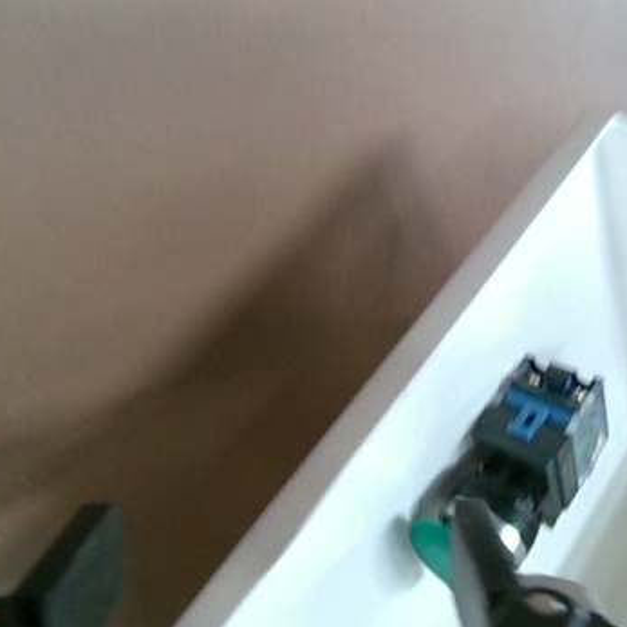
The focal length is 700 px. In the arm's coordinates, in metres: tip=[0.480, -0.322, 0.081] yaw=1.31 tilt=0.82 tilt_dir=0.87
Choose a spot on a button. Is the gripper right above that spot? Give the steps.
Button: pixel (528, 430)
Going straight down, the gripper lands at: (102, 380)
Gap right in the image: about 0.097 m
Gap up in the image: about -0.021 m
Image right, in the arm's axes = (cos(yaw), sin(yaw)) = (cos(1.31), sin(1.31)) = (0.258, 0.966)
Image up, in the arm's axes = (-sin(yaw), cos(yaw)) = (-0.966, 0.258)
Move = gap right * image right + gap up * image up = 0.097 * (0.258, 0.966) + (-0.021) * (-0.966, 0.258) = (0.045, 0.088) m
Target = tip + move = (0.480, -0.322) + (0.045, 0.088) = (0.525, -0.234) m
Distance to move = sqrt(0.045^2 + 0.088^2) = 0.099 m
Lined up (within 0.02 m)? 0.099 >= 0.02, so no
